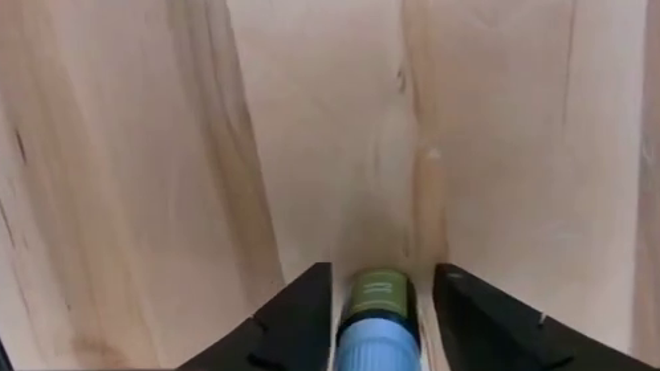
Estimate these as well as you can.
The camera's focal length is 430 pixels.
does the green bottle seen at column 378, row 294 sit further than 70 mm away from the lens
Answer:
yep
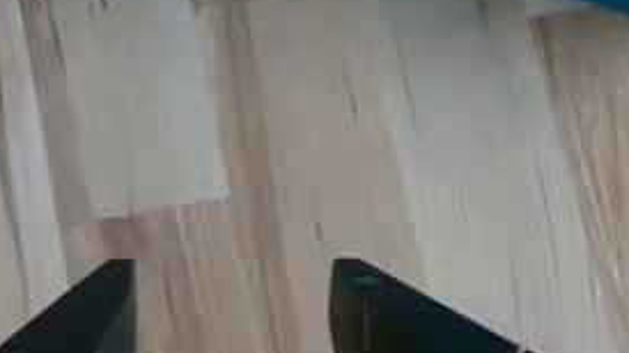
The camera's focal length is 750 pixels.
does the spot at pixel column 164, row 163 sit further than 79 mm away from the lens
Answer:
yep
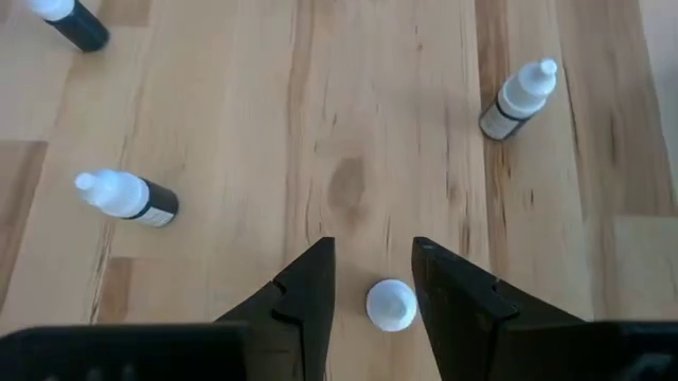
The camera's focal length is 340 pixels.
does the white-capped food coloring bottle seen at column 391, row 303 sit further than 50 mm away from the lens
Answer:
yep
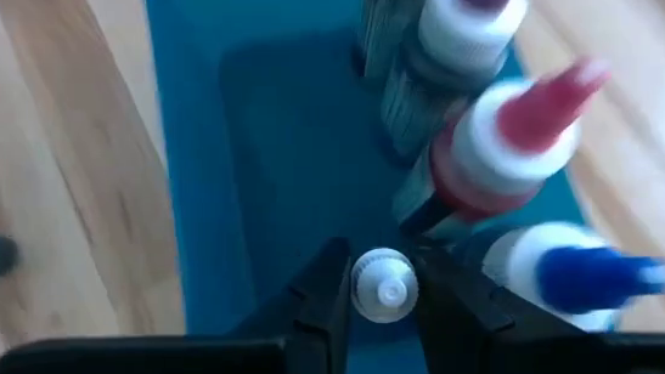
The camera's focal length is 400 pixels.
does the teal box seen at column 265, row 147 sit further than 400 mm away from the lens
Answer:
nope
